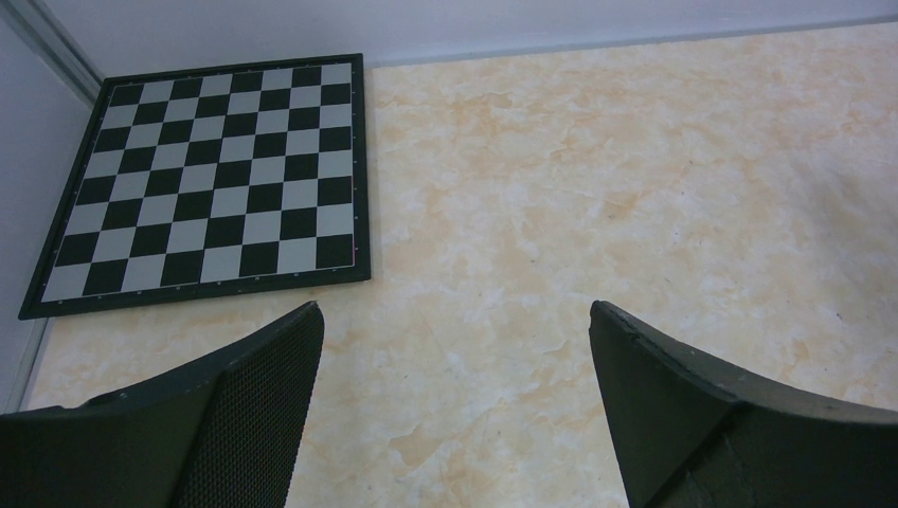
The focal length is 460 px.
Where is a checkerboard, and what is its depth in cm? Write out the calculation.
Location: (213, 206)
Opposite edges: (63, 198), (364, 168)
Size in the image = √((364 - 63)² + (198 - 168)²) = 302 px
Physical size ≈ 31.3 cm
Distance = focal length × physical size / size in the image = 460 × 31.3 / 302 = 47.7 cm
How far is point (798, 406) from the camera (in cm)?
6.6
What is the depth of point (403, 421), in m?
0.38
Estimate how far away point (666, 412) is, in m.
0.09
